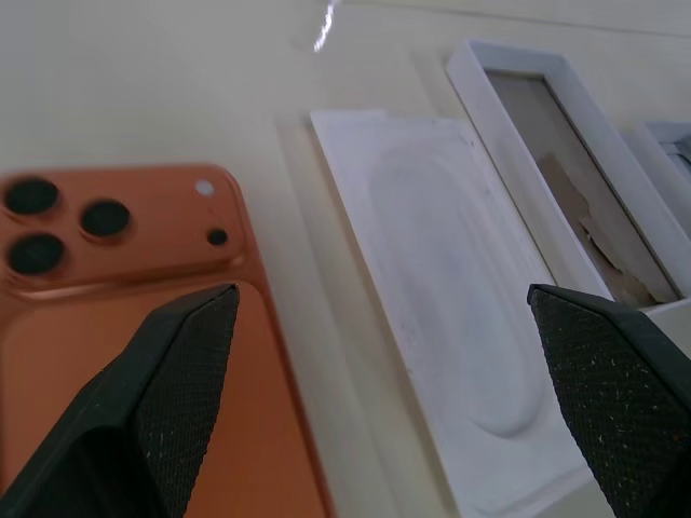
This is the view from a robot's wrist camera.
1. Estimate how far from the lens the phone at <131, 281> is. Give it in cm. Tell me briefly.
The phone at <131, 281> appears at a camera distance of 13.7 cm.
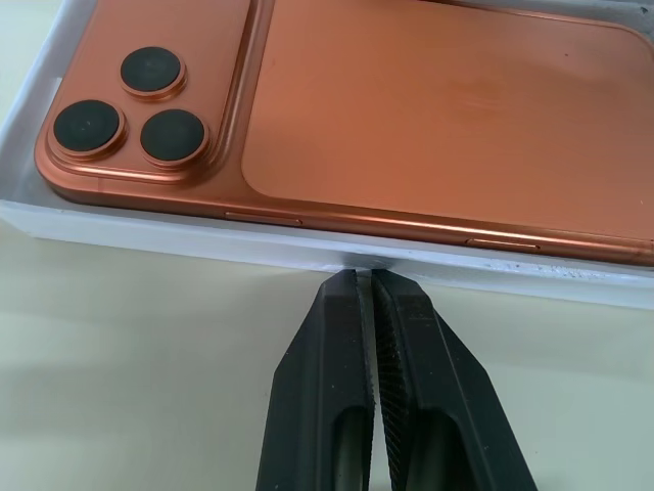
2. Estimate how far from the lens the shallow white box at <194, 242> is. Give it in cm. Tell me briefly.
The shallow white box at <194, 242> appears at a camera distance of 9.5 cm.
